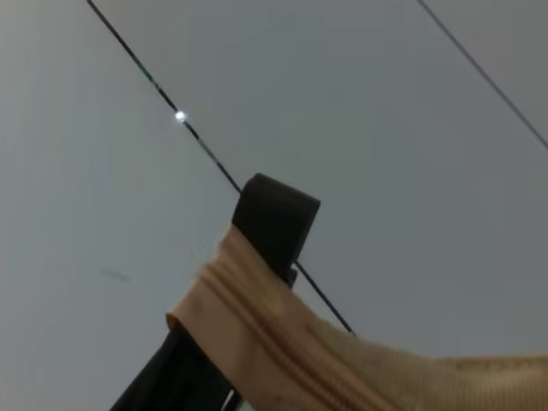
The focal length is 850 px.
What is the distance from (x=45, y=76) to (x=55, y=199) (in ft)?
0.46

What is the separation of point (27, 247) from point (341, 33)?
1.293 ft

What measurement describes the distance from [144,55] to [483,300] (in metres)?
0.45

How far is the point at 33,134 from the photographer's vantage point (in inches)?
35.04

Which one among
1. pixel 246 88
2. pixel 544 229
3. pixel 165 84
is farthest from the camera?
pixel 165 84

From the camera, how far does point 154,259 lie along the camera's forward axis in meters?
0.88

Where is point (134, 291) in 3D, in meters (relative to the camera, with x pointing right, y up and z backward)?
(-0.141, -0.087, -0.862)

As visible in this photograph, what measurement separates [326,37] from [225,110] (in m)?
0.20

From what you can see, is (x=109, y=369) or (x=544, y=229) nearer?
(x=544, y=229)

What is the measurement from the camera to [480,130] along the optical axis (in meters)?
0.61

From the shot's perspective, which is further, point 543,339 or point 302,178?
point 302,178

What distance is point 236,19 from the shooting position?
75.6cm

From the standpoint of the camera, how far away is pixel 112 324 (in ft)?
2.78

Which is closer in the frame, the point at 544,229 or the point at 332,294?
the point at 544,229

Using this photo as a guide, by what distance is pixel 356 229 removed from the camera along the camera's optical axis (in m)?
0.79

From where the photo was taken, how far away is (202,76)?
0.85m

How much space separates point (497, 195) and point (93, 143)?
45.3 centimetres

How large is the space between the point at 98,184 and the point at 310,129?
0.26m

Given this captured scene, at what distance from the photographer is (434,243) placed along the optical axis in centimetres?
71.5

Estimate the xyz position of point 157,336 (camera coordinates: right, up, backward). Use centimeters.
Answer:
(-11.6, -13.1, -85.4)

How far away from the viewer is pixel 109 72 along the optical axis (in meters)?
0.93

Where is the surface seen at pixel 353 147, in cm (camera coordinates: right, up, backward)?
(6.8, 4.9, -72.7)

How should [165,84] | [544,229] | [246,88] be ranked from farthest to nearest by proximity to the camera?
[165,84], [246,88], [544,229]
